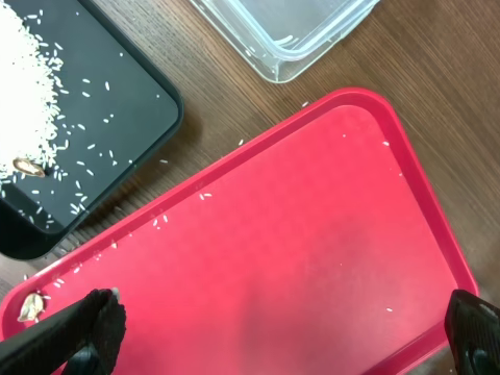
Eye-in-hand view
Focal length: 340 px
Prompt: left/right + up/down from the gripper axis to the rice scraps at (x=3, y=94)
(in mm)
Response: 231 left / 21 up

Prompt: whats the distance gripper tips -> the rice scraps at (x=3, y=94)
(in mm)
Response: 312

